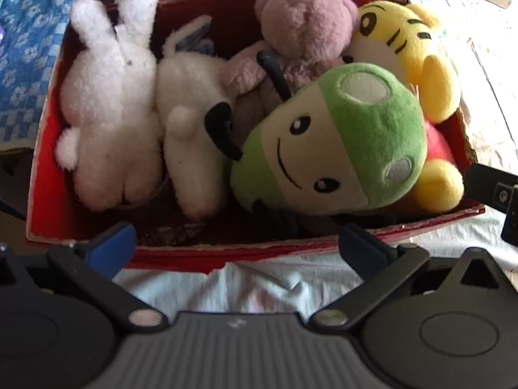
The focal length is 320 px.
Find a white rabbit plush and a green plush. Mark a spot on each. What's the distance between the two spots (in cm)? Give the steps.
White rabbit plush: pixel (111, 151), depth ≈ 20.4 cm
Green plush: pixel (346, 145), depth ≈ 13.9 cm
Gap across the image ≈ 13.7 cm
Depth gap = 20.4 - 13.9 = 6.5 cm
Total distance = √(gap across the image² + depth gap²) = √(13.7² + 6.5²) = 15.2 cm
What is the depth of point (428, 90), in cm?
17.9
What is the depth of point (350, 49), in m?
0.214
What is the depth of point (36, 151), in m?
0.176
